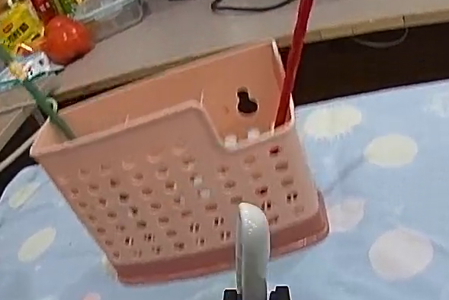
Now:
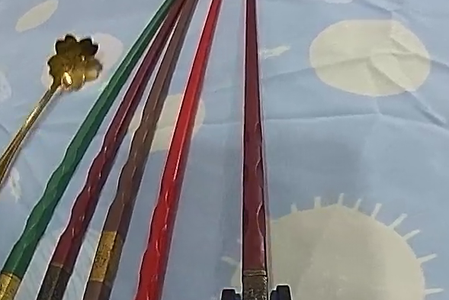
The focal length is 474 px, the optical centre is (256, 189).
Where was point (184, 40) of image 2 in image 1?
out of view
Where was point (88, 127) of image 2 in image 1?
out of view
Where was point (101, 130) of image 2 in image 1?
out of view
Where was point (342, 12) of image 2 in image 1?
out of view
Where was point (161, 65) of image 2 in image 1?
out of view
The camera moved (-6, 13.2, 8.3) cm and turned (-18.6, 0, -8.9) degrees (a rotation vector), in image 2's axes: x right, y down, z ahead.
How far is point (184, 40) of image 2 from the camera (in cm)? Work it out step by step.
In image 1: out of view, so can't triangulate
Depth by eye ~ 23.0 cm
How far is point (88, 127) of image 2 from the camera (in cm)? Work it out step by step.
In image 1: out of view, so can't triangulate
Depth by eye ~ 20.4 cm
